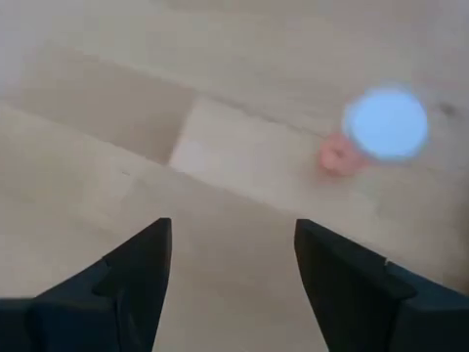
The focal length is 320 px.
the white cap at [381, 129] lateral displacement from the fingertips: 5 centimetres right.
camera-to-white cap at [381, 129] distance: 11 centimetres.
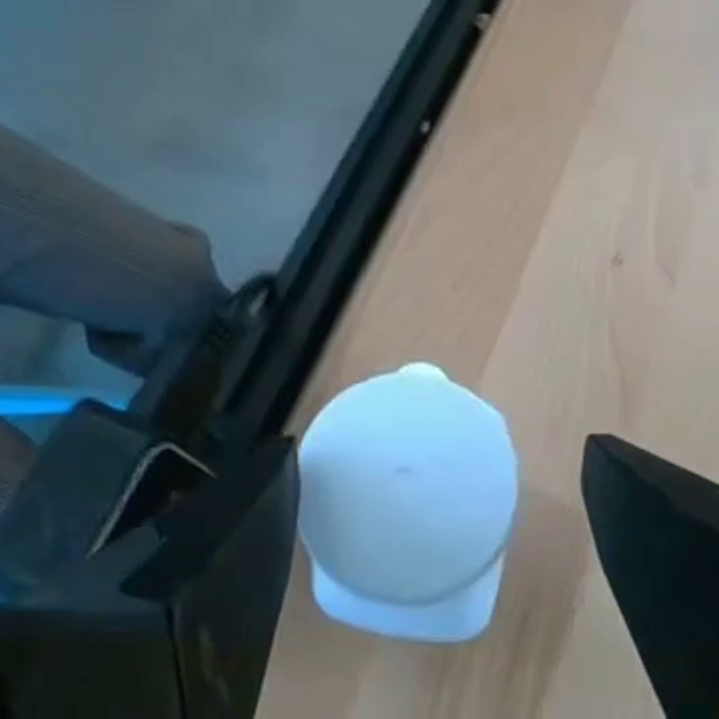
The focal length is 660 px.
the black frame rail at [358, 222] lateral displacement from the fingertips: 2 centimetres left.
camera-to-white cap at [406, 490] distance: 11 centimetres.
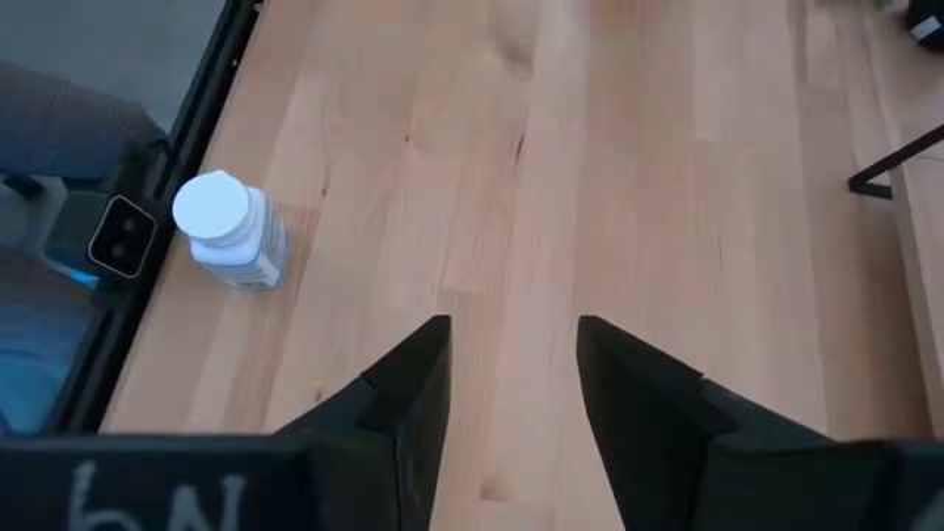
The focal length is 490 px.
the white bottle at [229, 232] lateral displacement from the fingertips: 14 centimetres left.
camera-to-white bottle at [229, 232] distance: 26 centimetres.
